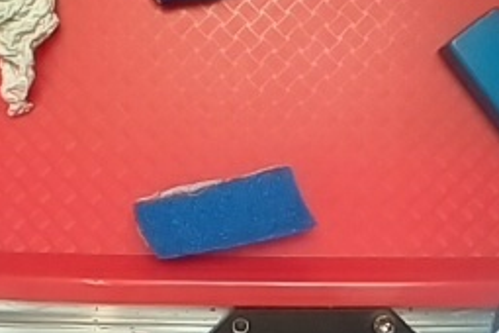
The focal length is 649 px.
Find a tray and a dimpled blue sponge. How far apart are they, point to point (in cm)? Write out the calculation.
Tray: pixel (308, 77), depth ≈ 32.5 cm
Dimpled blue sponge: pixel (225, 214), depth ≈ 29.8 cm
Offset across the image ≈ 7.6 cm
Depth offset = 32.5 - 29.8 = 2.7 cm
Total distance = √(offset across the image² + depth offset²) = √(7.6² + 2.7²) = 8.1 cm
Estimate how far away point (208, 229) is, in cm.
29.8
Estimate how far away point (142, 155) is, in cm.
32.4
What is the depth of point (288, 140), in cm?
32.2
